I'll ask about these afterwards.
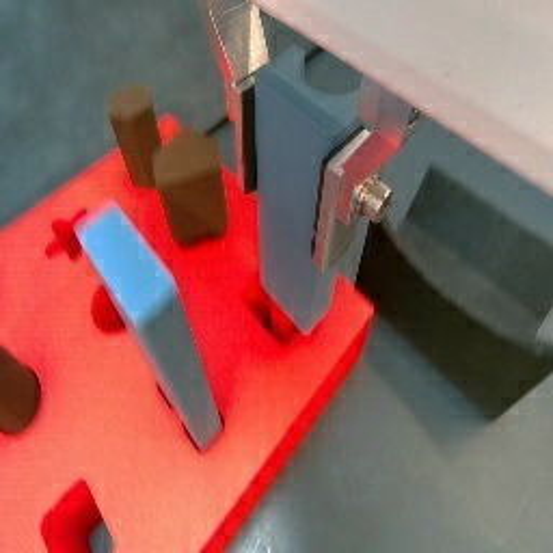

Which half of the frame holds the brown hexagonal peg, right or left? left
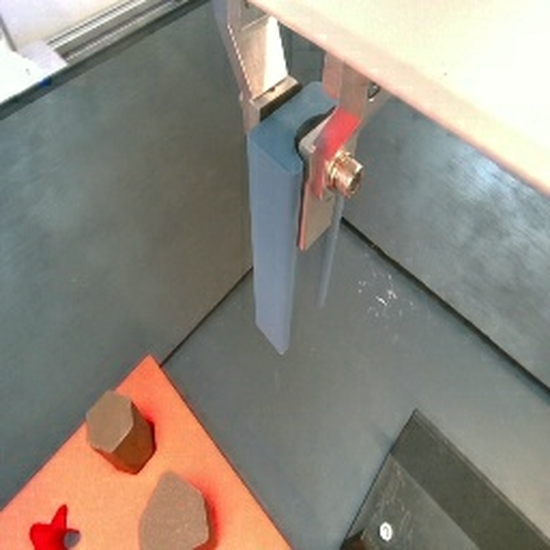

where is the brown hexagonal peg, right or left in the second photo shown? left
